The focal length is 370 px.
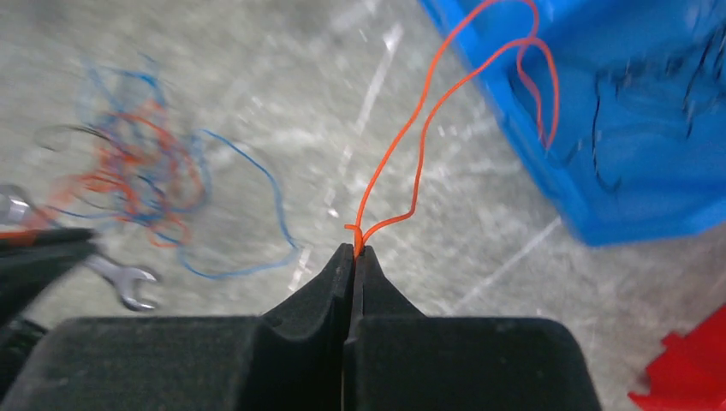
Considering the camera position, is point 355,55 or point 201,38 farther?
point 201,38

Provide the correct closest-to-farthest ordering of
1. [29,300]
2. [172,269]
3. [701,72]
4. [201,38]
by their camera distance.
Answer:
[29,300]
[701,72]
[201,38]
[172,269]

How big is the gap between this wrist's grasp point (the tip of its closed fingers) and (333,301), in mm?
65

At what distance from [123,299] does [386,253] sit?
11.13 inches

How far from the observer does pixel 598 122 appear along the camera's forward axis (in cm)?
30.0

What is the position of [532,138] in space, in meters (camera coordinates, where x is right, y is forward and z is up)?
(0.114, 0.259, 0.046)

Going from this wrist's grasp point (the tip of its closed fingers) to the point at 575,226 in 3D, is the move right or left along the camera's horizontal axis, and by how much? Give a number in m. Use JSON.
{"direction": "right", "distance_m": 0.153}

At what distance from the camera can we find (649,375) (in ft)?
1.00

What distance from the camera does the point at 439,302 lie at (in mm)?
337

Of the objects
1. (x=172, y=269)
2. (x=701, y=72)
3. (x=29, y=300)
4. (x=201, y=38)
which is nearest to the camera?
(x=29, y=300)

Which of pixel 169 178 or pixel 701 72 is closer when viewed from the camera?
pixel 701 72

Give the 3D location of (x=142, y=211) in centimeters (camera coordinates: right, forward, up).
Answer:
(-23.4, 38.1, -0.8)

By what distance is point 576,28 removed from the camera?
298mm

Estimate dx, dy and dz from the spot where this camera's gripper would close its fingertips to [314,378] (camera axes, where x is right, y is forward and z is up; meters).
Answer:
(-0.002, -0.096, -0.006)

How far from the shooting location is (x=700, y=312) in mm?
302

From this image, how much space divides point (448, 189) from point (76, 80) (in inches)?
15.58

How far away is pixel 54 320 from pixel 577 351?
0.54 m

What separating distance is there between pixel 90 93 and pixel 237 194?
19.3cm

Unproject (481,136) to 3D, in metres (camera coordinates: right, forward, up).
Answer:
(0.097, 0.321, 0.058)

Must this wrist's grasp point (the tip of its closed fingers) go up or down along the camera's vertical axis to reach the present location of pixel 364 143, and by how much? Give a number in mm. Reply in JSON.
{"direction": "up", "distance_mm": 73}

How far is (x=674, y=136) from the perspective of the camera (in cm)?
29.1

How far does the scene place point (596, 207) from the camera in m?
0.30

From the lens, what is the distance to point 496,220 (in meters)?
0.32

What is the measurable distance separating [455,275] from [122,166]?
351 mm

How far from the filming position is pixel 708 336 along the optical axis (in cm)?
28.6

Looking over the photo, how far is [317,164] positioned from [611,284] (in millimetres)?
277

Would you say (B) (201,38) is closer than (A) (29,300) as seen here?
No
